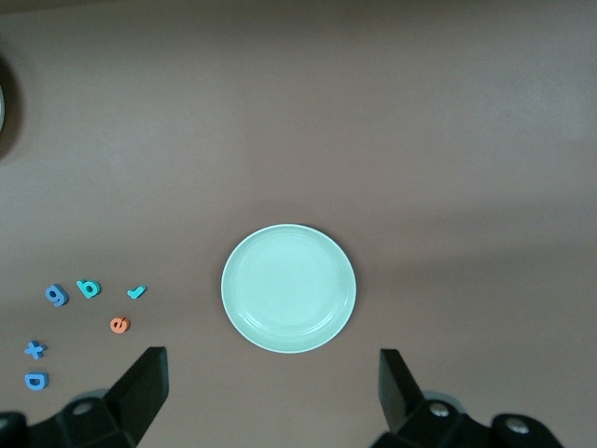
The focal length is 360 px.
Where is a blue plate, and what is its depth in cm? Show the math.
Position in the image: (289, 284)
Opposite edges: (221, 288), (355, 288)
Size in pixels = 355 - 221 = 134 px
Physical size ≈ 19.8 cm
Depth = focal length × physical size / size in pixels = 360 × 19.8 / 134 = 53.2 cm
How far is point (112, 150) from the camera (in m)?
0.53
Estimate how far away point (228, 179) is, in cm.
53.0
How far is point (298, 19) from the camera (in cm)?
49.0
